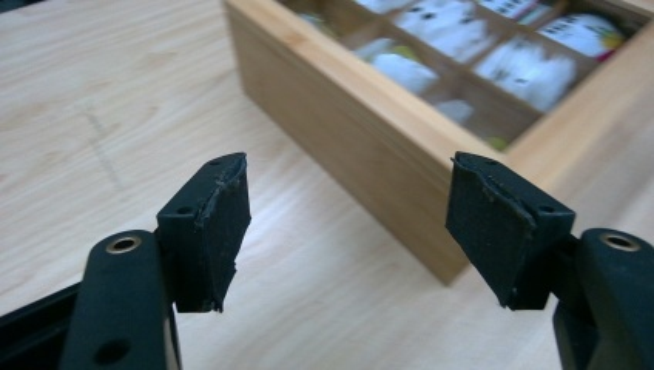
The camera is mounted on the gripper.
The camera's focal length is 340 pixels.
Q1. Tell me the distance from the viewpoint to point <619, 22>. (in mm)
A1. 239 millimetres

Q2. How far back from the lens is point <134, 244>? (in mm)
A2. 71 millimetres

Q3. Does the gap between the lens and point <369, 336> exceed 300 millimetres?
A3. no

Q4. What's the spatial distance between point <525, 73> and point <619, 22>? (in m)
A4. 0.104 metres

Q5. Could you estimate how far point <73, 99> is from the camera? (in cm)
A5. 28.6 centimetres

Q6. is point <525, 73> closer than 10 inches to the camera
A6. yes

